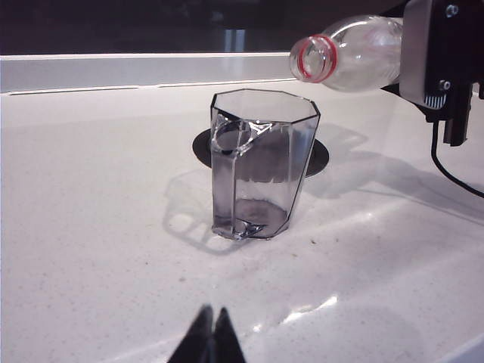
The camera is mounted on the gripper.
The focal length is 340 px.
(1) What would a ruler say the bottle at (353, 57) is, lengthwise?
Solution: 3.2 inches
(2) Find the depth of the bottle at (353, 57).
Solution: 10.0 inches
